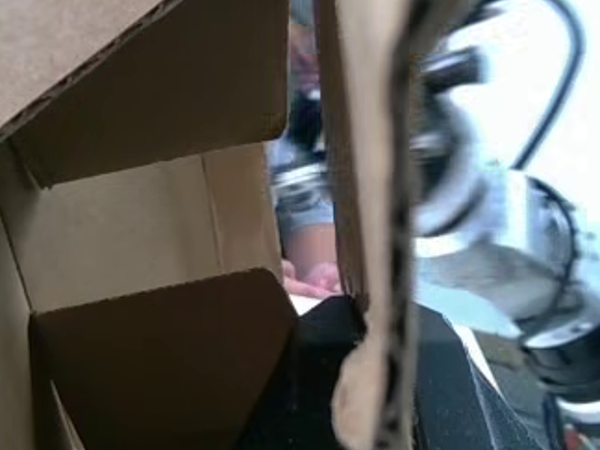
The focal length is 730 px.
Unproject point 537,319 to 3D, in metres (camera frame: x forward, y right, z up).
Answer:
(0.388, 0.127, -0.051)

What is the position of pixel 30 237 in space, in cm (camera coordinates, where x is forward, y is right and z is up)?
(13.7, -5.1, -0.3)

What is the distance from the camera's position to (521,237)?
0.348m

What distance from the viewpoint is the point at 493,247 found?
0.342m

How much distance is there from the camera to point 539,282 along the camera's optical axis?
368 millimetres

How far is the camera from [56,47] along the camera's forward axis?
2.24 inches

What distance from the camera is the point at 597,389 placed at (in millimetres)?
404

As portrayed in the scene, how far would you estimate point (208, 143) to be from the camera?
0.128 m

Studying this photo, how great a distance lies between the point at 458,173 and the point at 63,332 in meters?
0.219

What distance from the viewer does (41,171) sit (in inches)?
5.48

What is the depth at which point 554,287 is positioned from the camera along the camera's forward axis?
0.374 meters

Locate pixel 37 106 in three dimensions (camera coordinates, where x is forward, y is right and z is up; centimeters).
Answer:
(5.6, -2.0, 0.9)

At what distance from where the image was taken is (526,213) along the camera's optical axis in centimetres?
35.2
